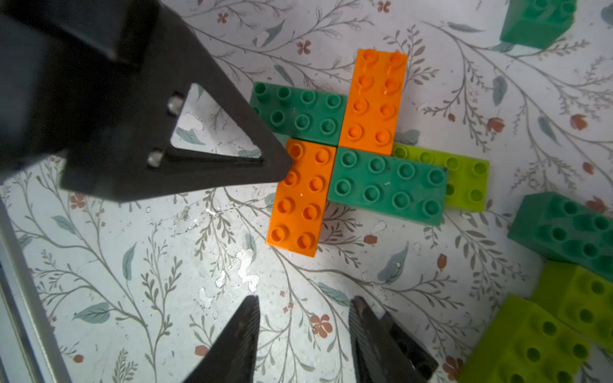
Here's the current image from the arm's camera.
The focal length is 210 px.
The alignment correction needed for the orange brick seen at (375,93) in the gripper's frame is 46 mm right and 76 mm up.
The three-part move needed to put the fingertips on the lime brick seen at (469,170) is 108 mm right, 34 mm up and 69 mm forward.
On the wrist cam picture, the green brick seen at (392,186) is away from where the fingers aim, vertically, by 30 mm up.
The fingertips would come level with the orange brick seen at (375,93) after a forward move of 90 mm.
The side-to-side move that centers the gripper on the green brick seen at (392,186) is 53 mm right.
